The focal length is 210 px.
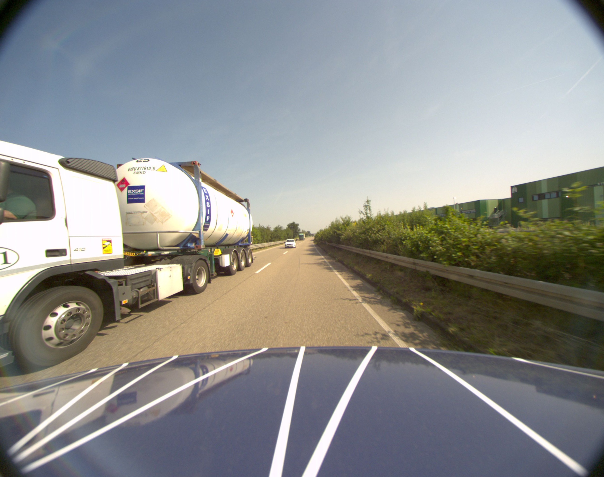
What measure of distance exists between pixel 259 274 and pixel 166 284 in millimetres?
5456

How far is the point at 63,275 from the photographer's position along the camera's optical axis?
281 centimetres

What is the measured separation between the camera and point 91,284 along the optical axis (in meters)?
3.43

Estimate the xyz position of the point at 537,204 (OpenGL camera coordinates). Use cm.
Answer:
(6188, 967, -5608)

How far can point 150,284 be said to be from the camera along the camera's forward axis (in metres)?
4.55

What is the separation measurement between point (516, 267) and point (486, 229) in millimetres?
1669

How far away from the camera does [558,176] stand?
5181 centimetres

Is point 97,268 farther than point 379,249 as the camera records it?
No

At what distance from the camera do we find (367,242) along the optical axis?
1130 cm

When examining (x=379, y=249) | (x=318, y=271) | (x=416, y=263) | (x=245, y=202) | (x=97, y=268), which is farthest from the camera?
(x=245, y=202)

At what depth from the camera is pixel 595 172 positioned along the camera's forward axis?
46.1m

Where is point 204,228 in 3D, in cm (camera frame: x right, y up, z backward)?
(-320, 40, -688)

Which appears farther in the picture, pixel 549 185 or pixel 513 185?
pixel 513 185

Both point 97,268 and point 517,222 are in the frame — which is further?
point 97,268

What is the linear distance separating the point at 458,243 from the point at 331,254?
12.9 m

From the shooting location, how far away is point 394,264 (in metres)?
7.09

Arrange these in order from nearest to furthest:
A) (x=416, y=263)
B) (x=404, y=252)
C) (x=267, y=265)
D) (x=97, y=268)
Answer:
(x=97, y=268)
(x=416, y=263)
(x=404, y=252)
(x=267, y=265)

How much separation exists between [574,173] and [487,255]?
76.2 metres

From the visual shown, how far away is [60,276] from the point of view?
2763 millimetres

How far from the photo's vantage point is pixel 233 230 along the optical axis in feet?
31.3

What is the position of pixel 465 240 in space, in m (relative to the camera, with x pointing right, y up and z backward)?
(3.51, 0.00, -4.58)

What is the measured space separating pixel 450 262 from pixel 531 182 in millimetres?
80060

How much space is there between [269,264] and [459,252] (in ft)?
35.1
